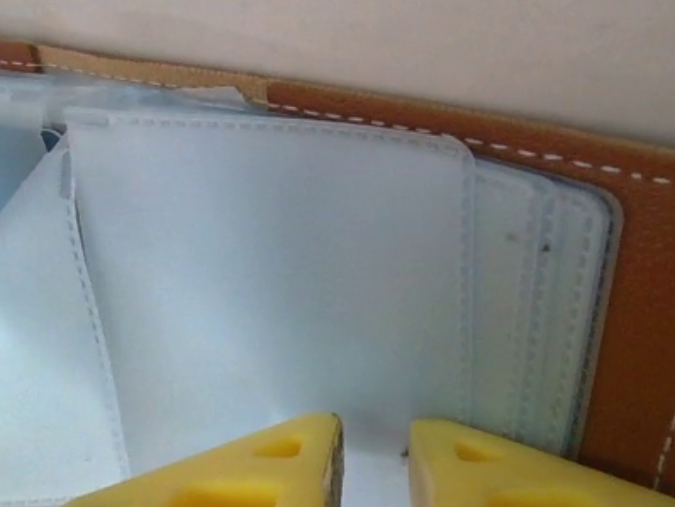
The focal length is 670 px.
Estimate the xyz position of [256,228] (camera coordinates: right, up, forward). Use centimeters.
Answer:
(-1.0, 0.3, 8.7)

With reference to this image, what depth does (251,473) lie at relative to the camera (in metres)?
0.075

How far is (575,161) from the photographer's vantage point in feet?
0.218

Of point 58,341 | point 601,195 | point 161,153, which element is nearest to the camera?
point 601,195

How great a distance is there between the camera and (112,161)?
91 mm

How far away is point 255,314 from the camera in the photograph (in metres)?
0.095

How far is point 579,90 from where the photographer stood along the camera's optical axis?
67 millimetres

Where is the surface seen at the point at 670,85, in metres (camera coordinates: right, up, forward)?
(0.033, 0.017, 0.063)

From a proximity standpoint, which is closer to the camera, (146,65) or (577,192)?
(577,192)

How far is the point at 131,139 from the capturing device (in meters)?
0.088

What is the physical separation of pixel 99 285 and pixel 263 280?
0.091ft

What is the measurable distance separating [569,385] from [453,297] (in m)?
0.017

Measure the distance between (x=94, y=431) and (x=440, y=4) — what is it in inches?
3.57

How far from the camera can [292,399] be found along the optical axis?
100 millimetres

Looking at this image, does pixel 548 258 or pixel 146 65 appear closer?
pixel 548 258

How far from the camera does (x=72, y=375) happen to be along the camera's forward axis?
11.2 cm

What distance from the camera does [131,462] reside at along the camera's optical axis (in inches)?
4.71

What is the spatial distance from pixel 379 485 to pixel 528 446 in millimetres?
29

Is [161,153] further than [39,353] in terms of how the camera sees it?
No

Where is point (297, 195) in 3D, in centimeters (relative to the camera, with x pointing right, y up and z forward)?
(-0.5, 0.7, 8.3)

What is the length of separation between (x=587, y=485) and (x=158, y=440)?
73mm

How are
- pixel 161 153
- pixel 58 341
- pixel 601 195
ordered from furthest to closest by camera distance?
1. pixel 58 341
2. pixel 161 153
3. pixel 601 195

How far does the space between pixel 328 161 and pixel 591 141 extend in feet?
0.099
